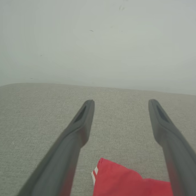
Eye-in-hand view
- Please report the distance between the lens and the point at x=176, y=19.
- About 0.478 m.
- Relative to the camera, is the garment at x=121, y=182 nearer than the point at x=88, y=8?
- yes
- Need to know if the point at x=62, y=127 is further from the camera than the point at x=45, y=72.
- no
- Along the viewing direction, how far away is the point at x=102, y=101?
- Somewhere near 0.397 m.
